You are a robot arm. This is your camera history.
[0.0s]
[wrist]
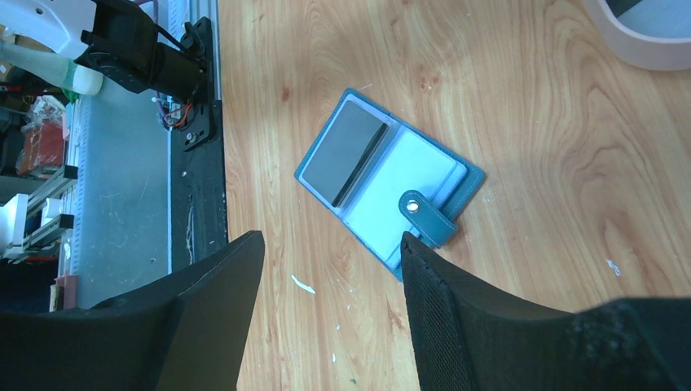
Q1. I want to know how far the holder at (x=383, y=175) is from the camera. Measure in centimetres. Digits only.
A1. 29

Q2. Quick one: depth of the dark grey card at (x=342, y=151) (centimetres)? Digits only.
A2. 32

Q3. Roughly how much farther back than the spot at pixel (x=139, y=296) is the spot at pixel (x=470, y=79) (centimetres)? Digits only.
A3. 19

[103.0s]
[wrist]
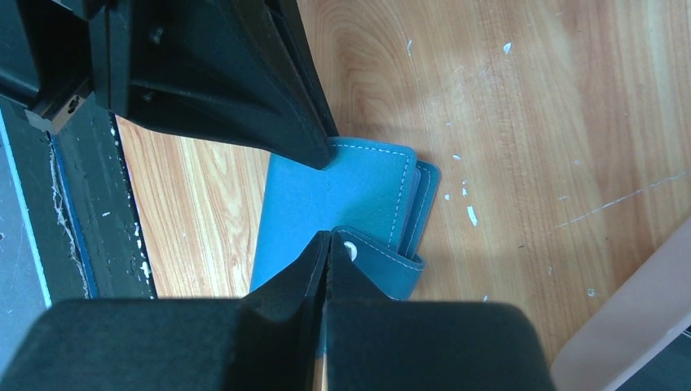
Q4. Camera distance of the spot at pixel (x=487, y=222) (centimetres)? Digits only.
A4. 15

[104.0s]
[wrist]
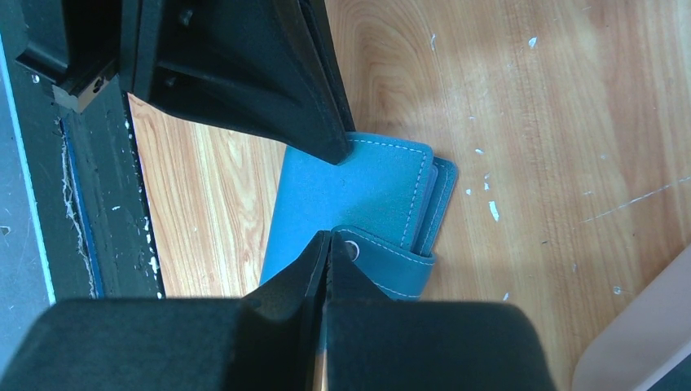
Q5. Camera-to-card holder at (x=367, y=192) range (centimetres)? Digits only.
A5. 15

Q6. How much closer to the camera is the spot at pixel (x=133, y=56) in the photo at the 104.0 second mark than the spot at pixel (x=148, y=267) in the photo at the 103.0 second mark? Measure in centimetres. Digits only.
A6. 14

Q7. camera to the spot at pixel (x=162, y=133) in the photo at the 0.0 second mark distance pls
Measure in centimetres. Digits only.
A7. 55

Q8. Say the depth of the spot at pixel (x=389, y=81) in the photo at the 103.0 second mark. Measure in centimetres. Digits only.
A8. 16

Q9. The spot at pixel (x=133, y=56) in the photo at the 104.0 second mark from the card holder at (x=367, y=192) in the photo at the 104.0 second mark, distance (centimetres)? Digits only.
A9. 10

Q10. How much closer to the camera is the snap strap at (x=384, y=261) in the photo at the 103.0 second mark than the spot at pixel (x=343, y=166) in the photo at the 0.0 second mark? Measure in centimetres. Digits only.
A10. 17

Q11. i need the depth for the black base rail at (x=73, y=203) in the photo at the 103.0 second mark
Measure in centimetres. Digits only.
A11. 26

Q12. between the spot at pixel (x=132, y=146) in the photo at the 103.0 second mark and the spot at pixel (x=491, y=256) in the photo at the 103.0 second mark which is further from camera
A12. spot at pixel (x=132, y=146) in the photo at the 103.0 second mark

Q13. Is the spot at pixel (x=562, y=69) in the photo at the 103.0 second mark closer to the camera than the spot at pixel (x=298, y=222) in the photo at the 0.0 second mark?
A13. Yep.

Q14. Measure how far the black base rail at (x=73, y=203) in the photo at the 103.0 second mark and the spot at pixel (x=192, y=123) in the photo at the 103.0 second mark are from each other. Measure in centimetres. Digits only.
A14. 20

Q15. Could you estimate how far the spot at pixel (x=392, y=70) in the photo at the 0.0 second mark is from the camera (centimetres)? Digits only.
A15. 31

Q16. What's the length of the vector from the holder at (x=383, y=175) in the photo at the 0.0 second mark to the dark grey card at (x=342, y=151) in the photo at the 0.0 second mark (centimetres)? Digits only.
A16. 5

